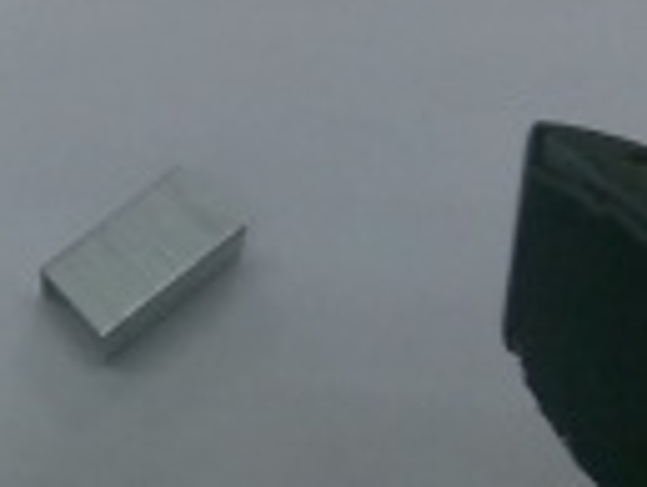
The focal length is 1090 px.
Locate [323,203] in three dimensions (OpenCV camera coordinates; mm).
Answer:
(-1, -6, 152)

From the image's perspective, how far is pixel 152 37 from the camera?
0.530 feet

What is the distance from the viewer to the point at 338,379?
14.0cm

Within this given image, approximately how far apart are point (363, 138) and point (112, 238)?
41 millimetres

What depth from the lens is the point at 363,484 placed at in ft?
0.440

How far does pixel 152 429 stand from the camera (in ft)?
0.435

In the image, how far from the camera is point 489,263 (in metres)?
0.152

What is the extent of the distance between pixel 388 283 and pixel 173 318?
2.8 centimetres

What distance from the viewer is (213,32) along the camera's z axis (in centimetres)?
16.4

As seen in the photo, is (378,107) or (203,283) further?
(378,107)

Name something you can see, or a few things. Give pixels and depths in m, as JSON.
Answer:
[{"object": "staple block", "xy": [142, 258], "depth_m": 0.136}]

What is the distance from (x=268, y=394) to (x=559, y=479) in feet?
0.113

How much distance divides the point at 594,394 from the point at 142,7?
3.94 inches

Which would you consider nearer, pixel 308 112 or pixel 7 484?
pixel 7 484

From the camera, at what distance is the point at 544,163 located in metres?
0.094

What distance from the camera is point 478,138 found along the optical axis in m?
0.162

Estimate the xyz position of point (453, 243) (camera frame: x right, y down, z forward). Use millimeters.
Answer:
(16, 0, 152)
